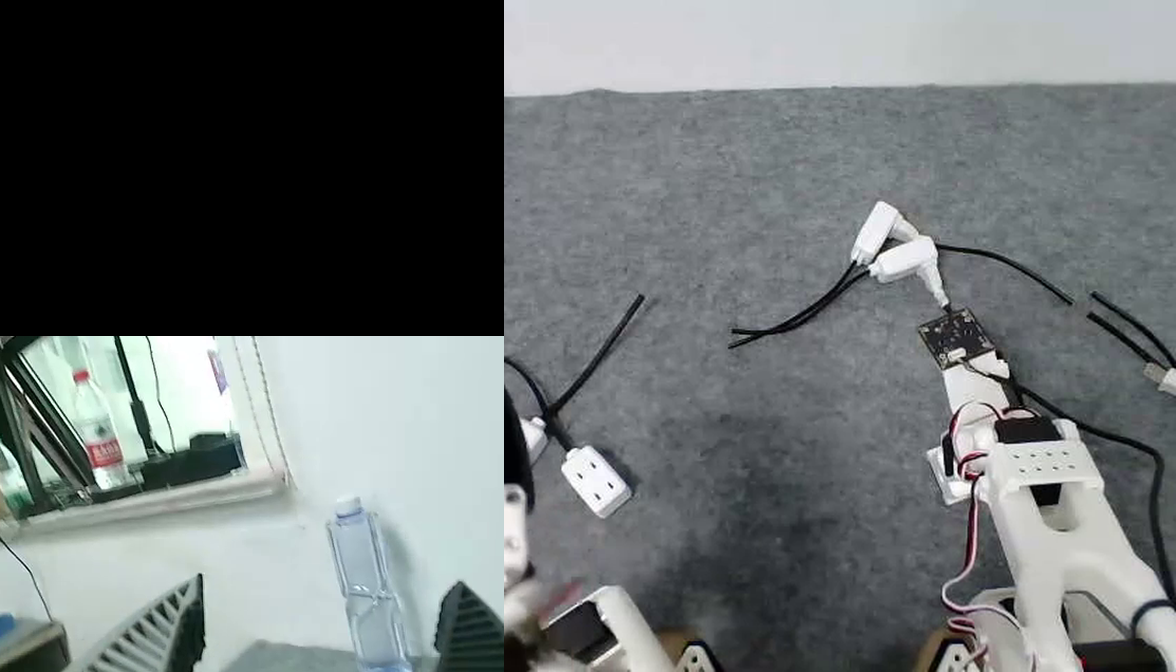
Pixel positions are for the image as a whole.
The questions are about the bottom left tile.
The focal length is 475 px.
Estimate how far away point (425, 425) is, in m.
0.521
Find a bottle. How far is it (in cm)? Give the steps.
Pixel: (371, 601)
Edges: (343, 597), (391, 585)
Apparent size = sqrt((391 - 343)**2 + (597 - 585)**2) = 49 px
Actual size ~ 5.6 cm
Distance = focal length * actual size / apparent size = 475 * 5.6 / 49 = 54.3 cm
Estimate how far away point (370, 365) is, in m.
0.544
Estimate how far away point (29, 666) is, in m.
1.191
